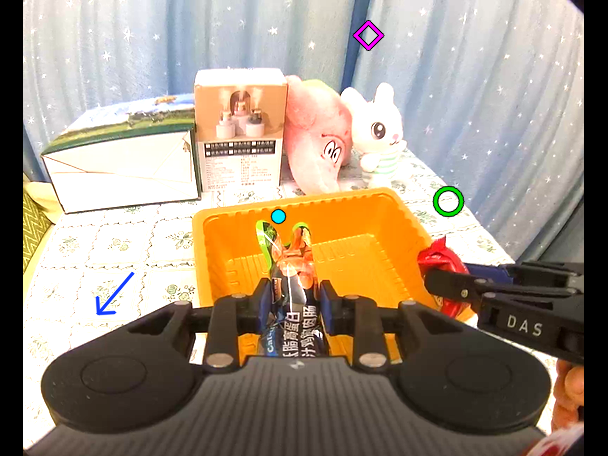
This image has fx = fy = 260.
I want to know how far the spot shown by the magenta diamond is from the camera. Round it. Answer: about 18 inches
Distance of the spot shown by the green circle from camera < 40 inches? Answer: yes
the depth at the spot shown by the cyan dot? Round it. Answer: about 12 inches
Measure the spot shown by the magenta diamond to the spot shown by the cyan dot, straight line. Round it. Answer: about 18 inches
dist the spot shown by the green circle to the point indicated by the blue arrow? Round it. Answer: about 25 inches
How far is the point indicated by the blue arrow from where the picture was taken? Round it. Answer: about 9 inches
